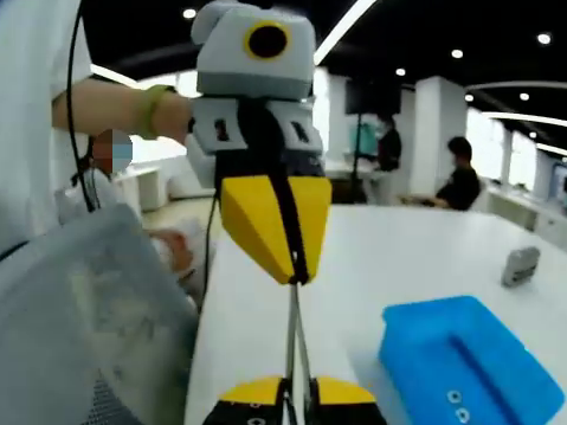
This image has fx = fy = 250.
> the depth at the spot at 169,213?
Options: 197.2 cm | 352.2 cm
352.2 cm
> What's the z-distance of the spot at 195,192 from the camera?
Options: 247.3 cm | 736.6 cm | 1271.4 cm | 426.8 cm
426.8 cm
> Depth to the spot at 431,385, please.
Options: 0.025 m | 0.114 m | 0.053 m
0.114 m
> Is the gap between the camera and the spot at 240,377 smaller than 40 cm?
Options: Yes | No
Yes
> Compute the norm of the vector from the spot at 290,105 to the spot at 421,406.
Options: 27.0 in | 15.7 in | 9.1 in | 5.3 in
9.1 in
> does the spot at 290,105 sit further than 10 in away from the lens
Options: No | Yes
No
